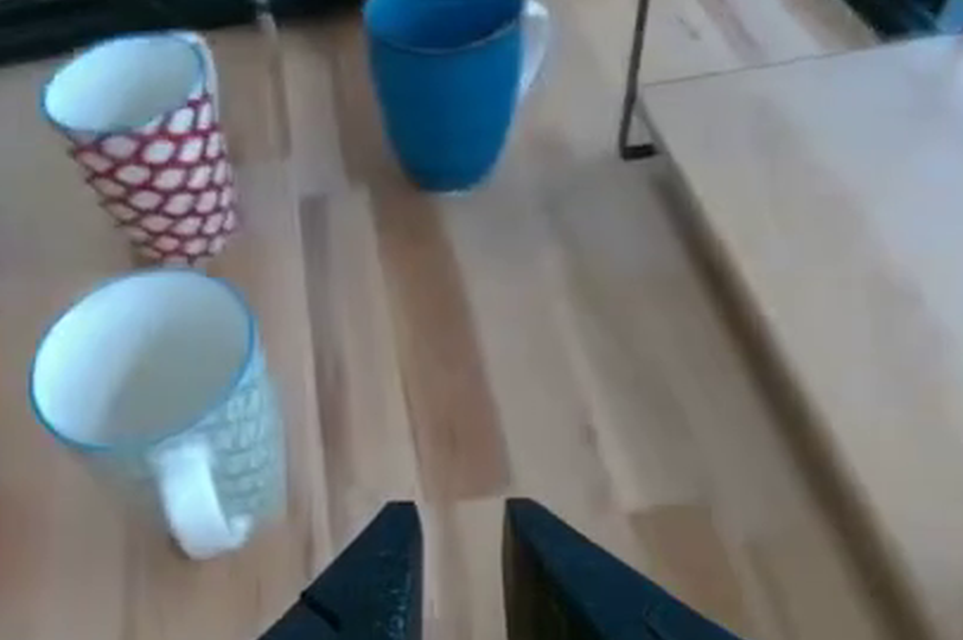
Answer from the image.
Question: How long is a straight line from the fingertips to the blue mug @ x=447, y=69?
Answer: My estimate: 34.2 cm.

